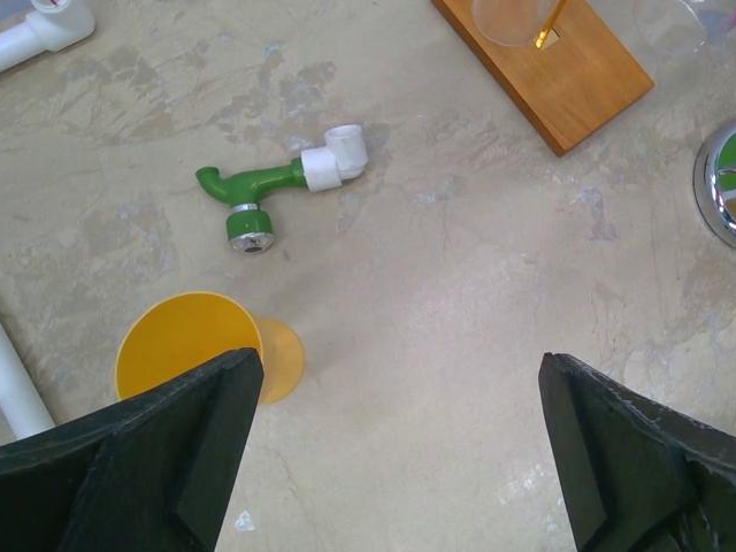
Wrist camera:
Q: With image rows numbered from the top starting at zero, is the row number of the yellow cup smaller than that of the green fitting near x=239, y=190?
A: no
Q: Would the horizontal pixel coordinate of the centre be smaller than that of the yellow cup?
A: no
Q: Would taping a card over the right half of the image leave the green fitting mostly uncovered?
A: yes
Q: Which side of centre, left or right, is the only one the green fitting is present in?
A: left
